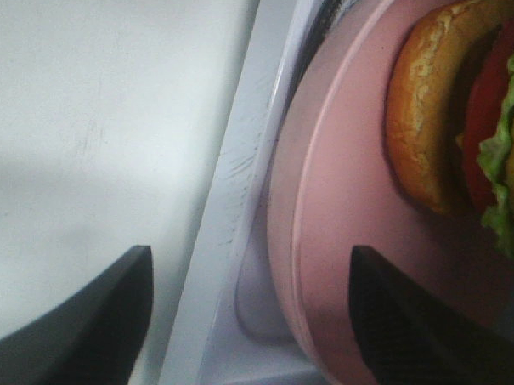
Checking alignment with the burger: does the arm go left or right? -> right
Need the left-right offset of the pink plate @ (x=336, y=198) wrt the fingertips. (in cm) -> right by 4.1 cm
up or down in the picture so the gripper points at the burger -> up
